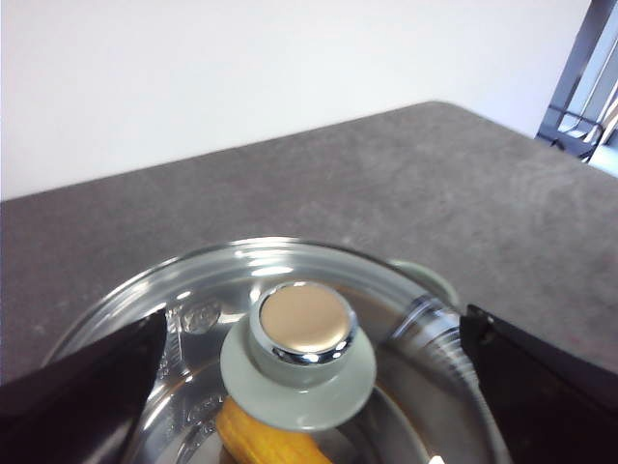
Which one is closer up, the spot at pixel (386, 411) or the corn located at (266, 445)?
=> corn located at (266, 445)
Okay, the spot at pixel (185, 357) versus the spot at pixel (373, 210): which one's closer to the camera?
=> spot at pixel (185, 357)
Does the spot at pixel (250, 26) lie farther from the camera than the spot at pixel (298, 334)? Write 1 for yes and 0 for no.
=> 1
The spot at pixel (378, 129) — depth? Use cm. Just the number.
=> 84.4
Can you tell how far the spot at pixel (308, 38) is from the camera? Use cm. Just the number.
=> 70.1
how far is the spot at pixel (185, 357) from the corn located at (266, 445) in real life
Use cm. Just the number.
=> 7.3
what's the real distance the spot at pixel (308, 38) to the spot at pixel (386, 411)
Use cm. Just the number.
=> 58.8
